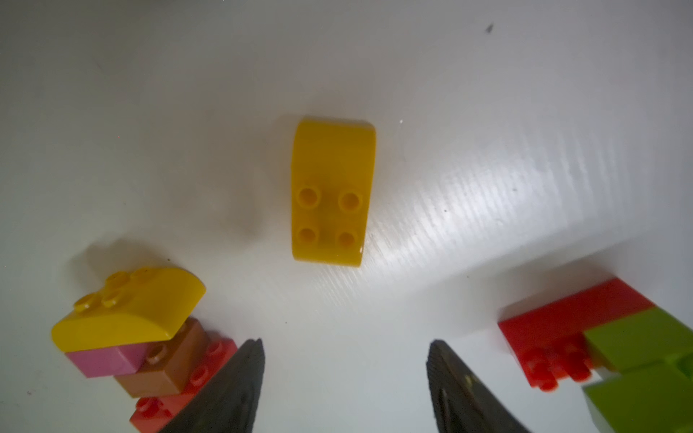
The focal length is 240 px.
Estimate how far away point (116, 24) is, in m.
0.090
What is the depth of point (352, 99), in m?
0.097
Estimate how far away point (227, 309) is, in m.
0.148
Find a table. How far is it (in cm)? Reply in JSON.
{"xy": [150, 112], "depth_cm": 10.3}
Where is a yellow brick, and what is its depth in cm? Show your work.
Position in the image: (333, 190)
Edges: (291, 187), (370, 196)
Size in pixels = √((370 − 291)² + (196 − 187)²) = 80 px
True size ≈ 3.1 cm
Depth = focal length × true size / size in pixels = 240 × 3.1 / 80 = 9.3 cm
